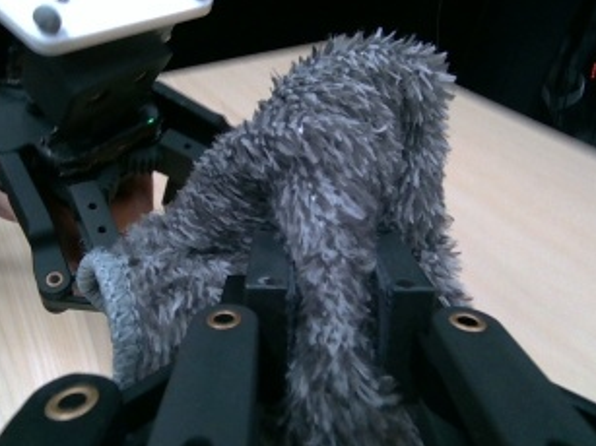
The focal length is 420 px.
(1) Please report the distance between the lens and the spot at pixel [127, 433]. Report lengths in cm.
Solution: 6.0
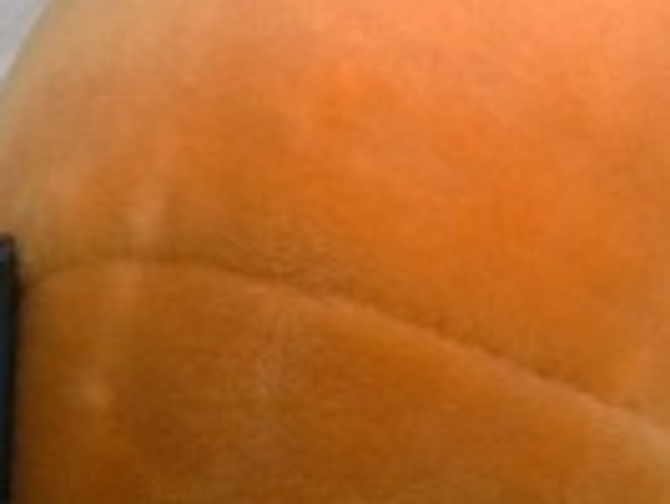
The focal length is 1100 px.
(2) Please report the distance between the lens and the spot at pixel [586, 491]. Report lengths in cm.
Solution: 7.9
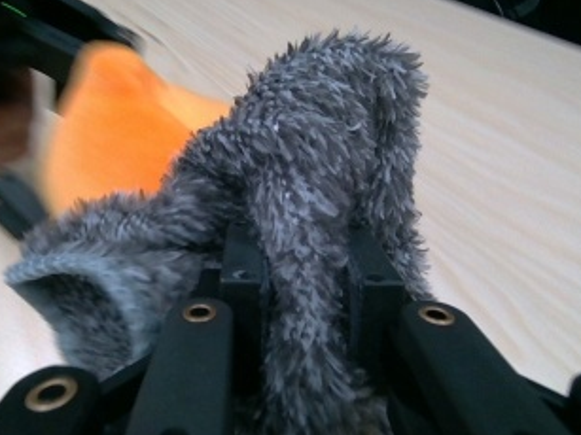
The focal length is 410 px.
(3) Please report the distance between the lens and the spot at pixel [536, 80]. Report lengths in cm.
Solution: 39.3
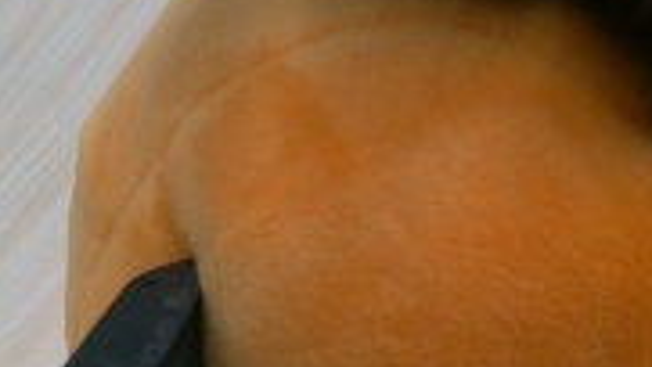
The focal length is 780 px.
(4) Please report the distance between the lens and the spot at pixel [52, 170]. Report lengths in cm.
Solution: 25.2
